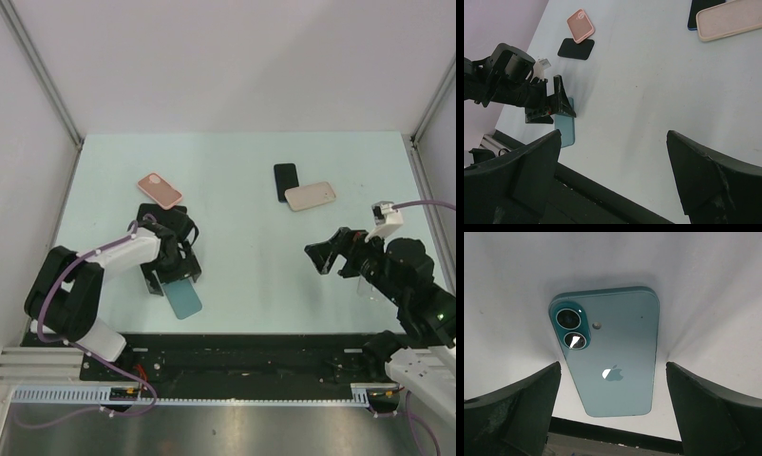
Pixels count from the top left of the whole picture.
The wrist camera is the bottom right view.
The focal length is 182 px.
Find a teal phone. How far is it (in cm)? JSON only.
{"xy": [611, 358], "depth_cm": 15.4}
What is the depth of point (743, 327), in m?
0.134
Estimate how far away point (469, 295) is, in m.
0.115
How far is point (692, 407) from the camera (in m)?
0.098
